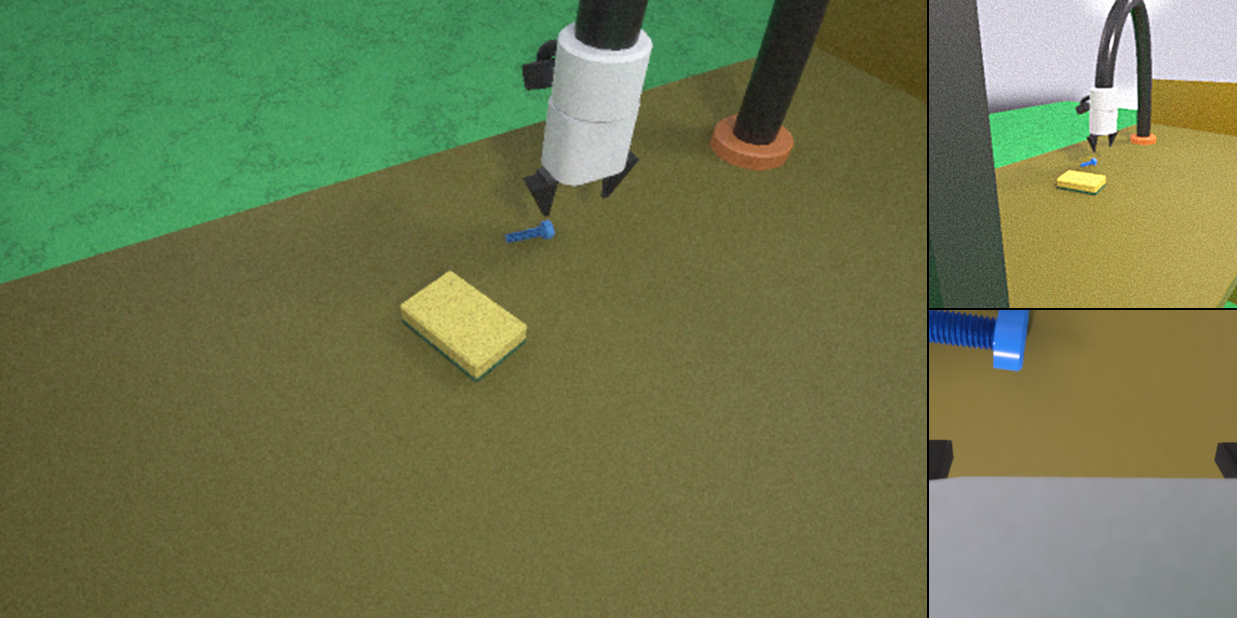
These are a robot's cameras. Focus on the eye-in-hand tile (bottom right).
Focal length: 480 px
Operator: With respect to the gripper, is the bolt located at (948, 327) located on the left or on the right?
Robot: I'd say left.
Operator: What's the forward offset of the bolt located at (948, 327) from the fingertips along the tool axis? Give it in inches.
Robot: I'd say 1.3 in.
